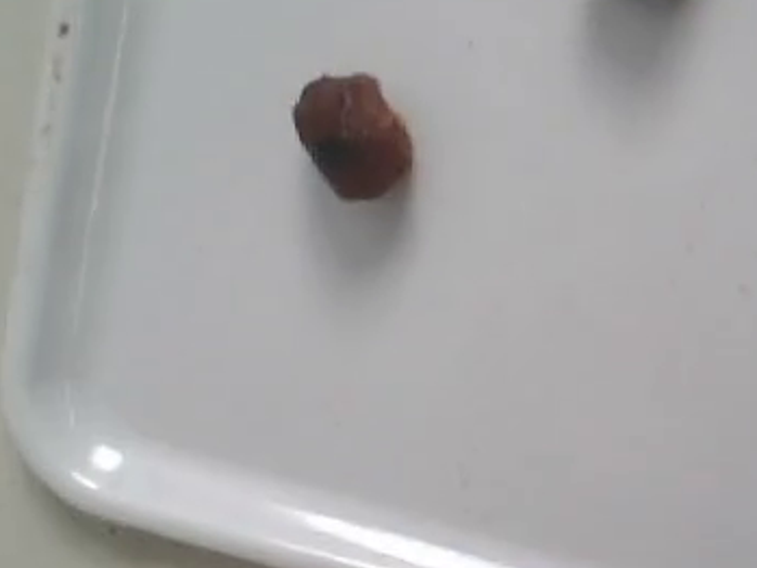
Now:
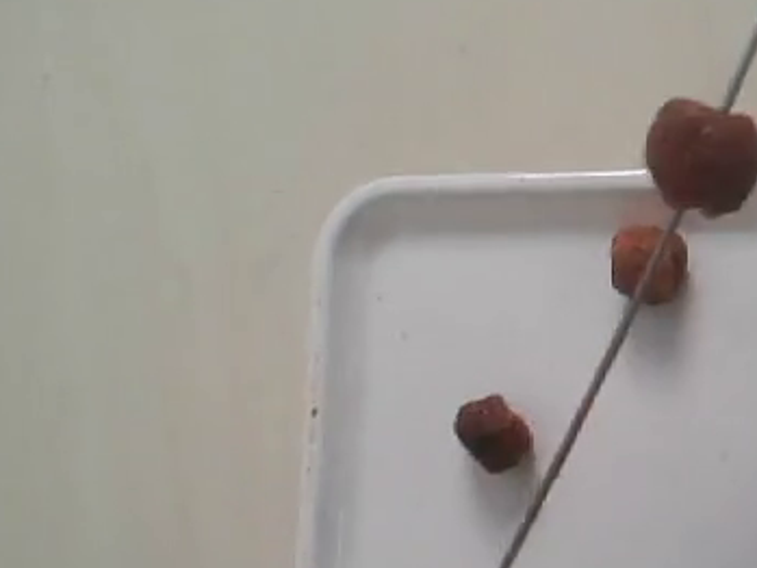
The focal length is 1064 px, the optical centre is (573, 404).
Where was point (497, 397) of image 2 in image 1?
[371, 82]
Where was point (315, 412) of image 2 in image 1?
[66, 29]
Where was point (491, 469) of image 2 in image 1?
[341, 193]
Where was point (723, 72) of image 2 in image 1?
out of view
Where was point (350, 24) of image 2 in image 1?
out of view
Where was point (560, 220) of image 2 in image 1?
out of view
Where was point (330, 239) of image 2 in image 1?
out of view
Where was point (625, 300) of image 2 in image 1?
out of view
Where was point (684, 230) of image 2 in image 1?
out of view
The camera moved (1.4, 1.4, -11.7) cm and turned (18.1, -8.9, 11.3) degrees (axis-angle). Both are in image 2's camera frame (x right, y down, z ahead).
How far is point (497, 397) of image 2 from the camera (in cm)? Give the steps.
In image 1: (371, 82)
Lens distortion: small
Without the rotation = (371, 82) rotated by (-18.1, 8.9, -11.3) degrees = (520, 456)
Disparity in y = 456 - 397 = 59 px
Pixels from centre = 456 - 404 = 52 px
Depth = (focal length * move down - pixels from centre * move ahead) / disparity = (1064 * 1.4 - 52 * (-11.7)) / 59 = (1489.6 - (-608.4)) / 59 = 2098 / 59 = 35.6 cm
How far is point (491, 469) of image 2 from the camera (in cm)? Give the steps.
In image 1: (341, 193)
Lens distortion: small
Without the rotation = (341, 193) rotated by (-18.1, 8.9, -11.3) degrees = (508, 564)
Disparity in y = 564 - 469 = 95 px
Pixels from centre = 564 - 404 = 160 px
Depth = (focal length * move down - pixels from centre * move ahead) / disparity = (1064 * 1.4 - 160 * (-11.7)) / 95 = (1489.6 - (-1872)) / 95 = 3361.6 / 95 = 35.4 cm
